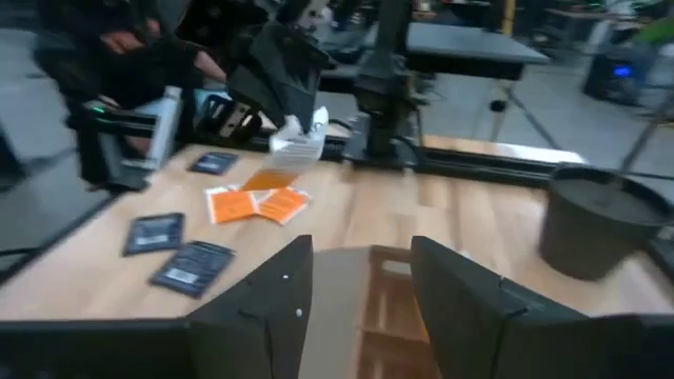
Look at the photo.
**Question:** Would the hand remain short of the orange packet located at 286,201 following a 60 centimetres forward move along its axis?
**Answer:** No.

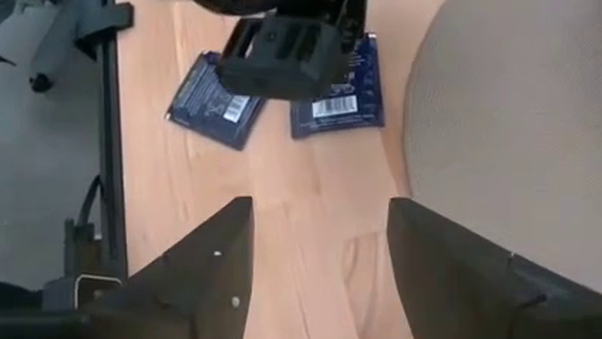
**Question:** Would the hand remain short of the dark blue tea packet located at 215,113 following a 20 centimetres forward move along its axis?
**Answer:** Yes.

